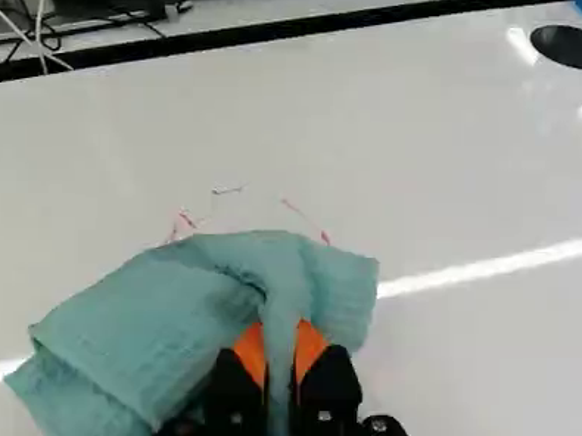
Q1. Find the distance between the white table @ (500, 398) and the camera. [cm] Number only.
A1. 19.2

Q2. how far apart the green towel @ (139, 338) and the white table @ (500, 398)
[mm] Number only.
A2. 202

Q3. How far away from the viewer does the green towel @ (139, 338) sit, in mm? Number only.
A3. 160

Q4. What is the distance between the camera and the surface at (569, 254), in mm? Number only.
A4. 258

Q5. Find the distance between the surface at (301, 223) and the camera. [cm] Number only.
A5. 26.9

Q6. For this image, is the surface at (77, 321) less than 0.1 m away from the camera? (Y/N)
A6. N

